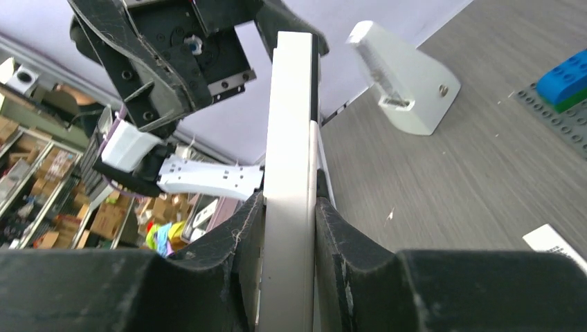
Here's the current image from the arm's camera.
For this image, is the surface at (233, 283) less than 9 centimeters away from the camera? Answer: Yes
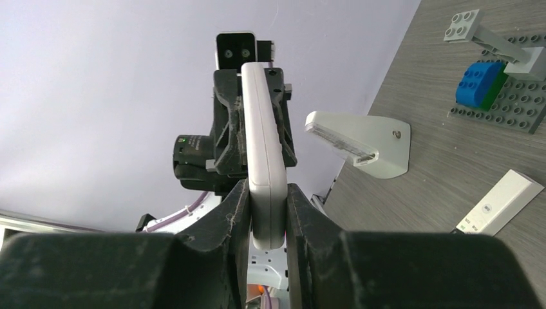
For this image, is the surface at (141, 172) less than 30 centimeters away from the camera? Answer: No
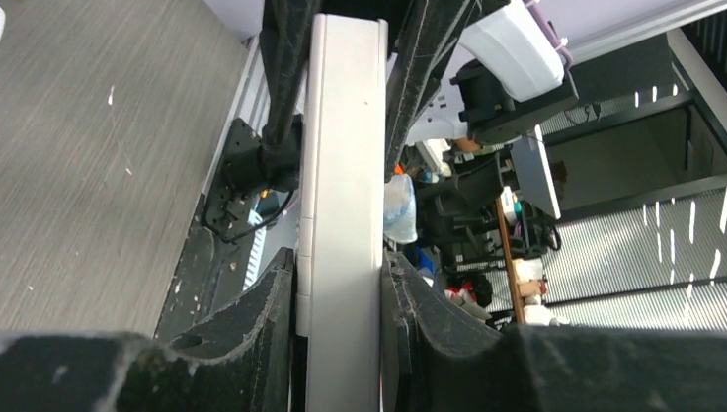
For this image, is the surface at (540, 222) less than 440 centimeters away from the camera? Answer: Yes
